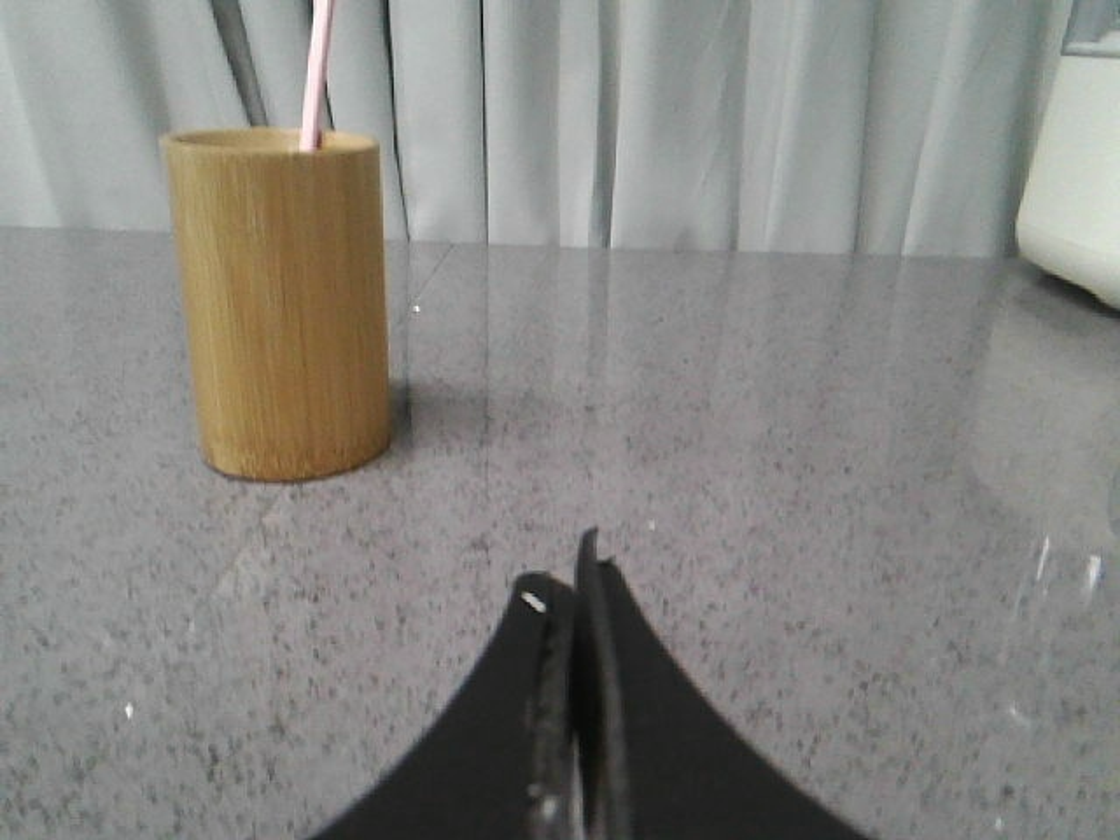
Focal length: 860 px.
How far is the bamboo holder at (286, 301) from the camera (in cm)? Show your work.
Physical size ≈ 7.6 cm
Edges: (184, 309), (383, 297)
Apparent size = √((383 − 184)² + (309 − 297)²) = 199 px
Depth = focal length × physical size / apparent size = 860 × 7.6 / 199 = 32.8 cm
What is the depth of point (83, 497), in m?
0.341
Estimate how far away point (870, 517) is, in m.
0.339
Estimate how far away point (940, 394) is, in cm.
46.0
